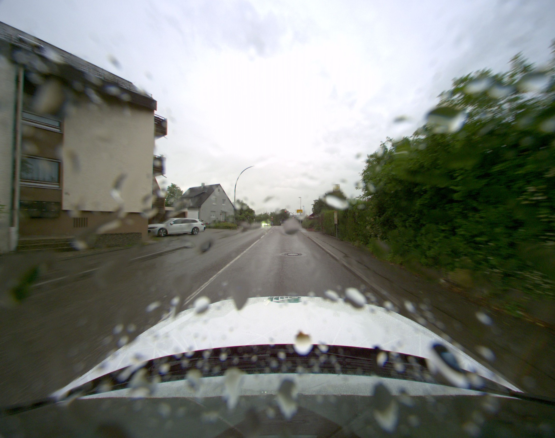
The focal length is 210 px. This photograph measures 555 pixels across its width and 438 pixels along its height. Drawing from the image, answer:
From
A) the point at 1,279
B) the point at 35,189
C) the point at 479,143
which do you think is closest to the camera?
the point at 479,143

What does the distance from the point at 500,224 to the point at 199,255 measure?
364 inches

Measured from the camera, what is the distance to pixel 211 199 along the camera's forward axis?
1622 inches

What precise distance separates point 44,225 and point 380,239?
584 inches

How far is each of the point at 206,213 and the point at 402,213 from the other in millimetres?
38850

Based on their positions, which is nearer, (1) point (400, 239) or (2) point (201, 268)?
(1) point (400, 239)

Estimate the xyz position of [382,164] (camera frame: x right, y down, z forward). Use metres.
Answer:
(3.24, -1.68, 6.63)

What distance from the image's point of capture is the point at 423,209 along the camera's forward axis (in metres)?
5.13

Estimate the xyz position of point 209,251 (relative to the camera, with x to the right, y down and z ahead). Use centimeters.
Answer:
(-356, 165, 1035)

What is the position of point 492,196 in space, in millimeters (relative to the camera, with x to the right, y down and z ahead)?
(3560, -364, 3503)

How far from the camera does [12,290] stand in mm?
4420

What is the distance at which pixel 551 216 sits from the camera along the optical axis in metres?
2.76

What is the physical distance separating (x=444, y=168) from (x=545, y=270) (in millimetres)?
2340

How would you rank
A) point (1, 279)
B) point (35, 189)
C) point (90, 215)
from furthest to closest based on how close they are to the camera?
point (90, 215)
point (35, 189)
point (1, 279)

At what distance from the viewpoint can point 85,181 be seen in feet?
34.9

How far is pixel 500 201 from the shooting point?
3.39 meters

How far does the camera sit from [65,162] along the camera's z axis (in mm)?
10059

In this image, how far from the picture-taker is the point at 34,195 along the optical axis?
30.8 ft

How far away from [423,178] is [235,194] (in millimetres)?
29484

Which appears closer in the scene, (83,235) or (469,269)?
(469,269)

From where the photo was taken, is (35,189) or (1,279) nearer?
(1,279)

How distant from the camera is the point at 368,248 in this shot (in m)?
8.59

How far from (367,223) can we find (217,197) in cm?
3786
